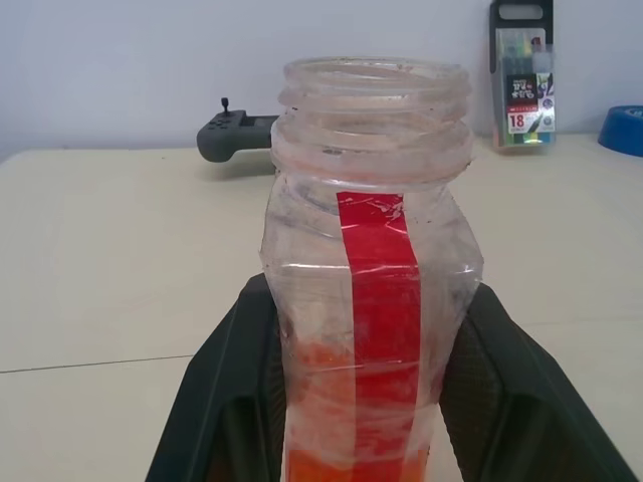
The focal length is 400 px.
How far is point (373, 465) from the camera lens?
8.1 centimetres

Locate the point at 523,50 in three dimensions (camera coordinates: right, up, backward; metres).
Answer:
(0.259, 0.246, -0.506)

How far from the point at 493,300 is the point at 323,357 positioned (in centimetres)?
3.4

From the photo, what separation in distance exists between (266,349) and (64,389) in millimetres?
192

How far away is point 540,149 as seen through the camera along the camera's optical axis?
543 millimetres

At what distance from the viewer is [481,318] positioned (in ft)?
0.231

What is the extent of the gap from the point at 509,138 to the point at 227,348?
53.0cm

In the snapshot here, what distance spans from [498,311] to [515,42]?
1.827ft

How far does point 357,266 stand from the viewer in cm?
6.4

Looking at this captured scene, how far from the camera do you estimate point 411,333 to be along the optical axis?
0.067 m

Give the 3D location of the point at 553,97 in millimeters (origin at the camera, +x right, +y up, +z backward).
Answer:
(296, 185, -505)

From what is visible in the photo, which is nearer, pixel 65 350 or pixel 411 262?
pixel 411 262

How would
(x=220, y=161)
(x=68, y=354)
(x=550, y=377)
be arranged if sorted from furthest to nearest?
(x=220, y=161) > (x=68, y=354) > (x=550, y=377)

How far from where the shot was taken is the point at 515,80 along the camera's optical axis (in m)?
0.500

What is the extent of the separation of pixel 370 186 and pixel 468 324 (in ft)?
0.098

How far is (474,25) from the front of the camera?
0.526 metres

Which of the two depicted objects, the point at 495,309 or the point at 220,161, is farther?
the point at 220,161

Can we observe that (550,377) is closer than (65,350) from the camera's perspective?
Yes

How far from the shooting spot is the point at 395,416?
7.4 cm

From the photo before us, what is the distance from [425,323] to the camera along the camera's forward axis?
0.221 ft

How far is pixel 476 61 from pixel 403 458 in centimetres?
58.7

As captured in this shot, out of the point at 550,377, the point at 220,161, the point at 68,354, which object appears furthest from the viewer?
the point at 220,161

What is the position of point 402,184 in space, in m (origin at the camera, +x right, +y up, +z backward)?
(0.014, 0.010, -0.069)
